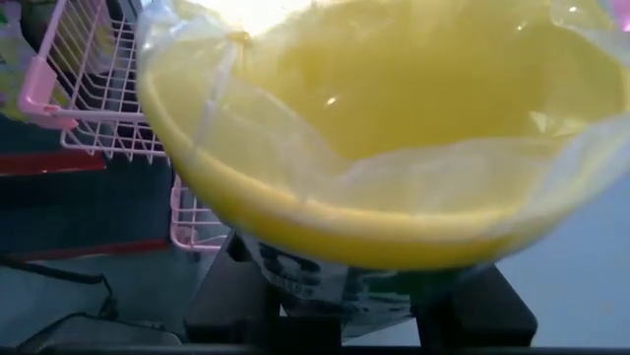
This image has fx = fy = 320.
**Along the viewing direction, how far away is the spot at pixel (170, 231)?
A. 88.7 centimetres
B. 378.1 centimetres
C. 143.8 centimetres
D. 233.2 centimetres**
A. 88.7 centimetres

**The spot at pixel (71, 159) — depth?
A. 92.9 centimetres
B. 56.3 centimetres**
B. 56.3 centimetres

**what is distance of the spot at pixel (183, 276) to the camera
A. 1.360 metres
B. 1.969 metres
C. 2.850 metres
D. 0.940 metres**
D. 0.940 metres

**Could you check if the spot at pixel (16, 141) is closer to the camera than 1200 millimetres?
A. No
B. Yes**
B. Yes

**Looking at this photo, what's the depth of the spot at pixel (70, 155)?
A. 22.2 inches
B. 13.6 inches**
A. 22.2 inches

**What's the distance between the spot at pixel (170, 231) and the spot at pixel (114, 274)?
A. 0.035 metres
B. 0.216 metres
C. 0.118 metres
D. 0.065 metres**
B. 0.216 metres

